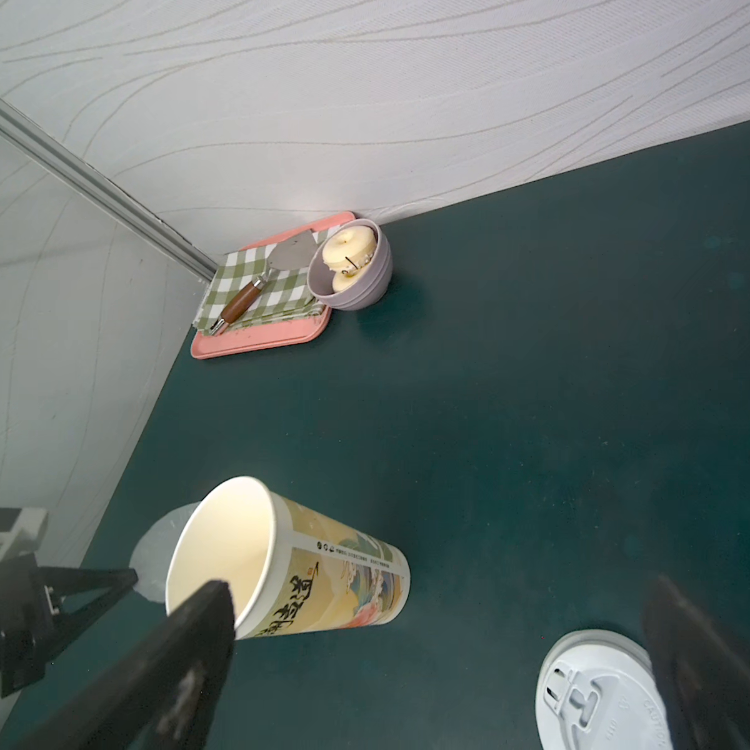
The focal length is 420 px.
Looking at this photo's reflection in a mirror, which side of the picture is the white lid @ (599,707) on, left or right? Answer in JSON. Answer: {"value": "left"}
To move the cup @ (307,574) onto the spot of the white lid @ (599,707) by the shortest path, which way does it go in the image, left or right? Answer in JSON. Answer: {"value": "right"}
